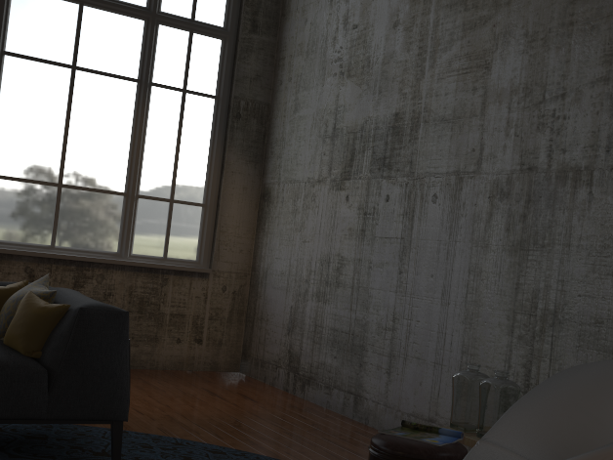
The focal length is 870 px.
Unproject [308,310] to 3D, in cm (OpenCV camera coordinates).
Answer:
(2, 68, 738)

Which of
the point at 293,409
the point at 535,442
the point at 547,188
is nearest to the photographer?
the point at 535,442

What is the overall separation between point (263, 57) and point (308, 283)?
8.00 feet

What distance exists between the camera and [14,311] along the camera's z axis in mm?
4712

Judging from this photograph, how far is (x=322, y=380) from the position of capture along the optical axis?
277 inches

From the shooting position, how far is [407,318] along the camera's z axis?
6078 millimetres

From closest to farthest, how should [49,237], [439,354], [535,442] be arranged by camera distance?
1. [535,442]
2. [439,354]
3. [49,237]

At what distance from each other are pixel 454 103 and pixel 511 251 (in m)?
1.25

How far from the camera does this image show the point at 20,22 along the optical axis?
24.8 ft

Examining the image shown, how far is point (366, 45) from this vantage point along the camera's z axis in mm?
7041

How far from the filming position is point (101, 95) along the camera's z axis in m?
7.89

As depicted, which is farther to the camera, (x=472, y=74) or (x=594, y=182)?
(x=472, y=74)

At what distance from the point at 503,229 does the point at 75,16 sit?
4.47m

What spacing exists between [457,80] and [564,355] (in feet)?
6.99

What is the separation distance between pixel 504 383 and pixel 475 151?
181 cm

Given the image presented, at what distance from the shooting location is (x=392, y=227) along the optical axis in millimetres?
6386

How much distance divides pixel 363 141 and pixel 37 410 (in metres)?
3.52

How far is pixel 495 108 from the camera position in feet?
18.0

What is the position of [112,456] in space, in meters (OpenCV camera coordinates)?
(-0.99, 1.16, 4.49)

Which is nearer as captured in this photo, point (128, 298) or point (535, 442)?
point (535, 442)

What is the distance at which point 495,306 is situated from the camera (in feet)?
17.3

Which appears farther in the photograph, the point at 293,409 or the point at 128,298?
the point at 128,298

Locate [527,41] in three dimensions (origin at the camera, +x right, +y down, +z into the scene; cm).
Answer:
(137, -117, 529)
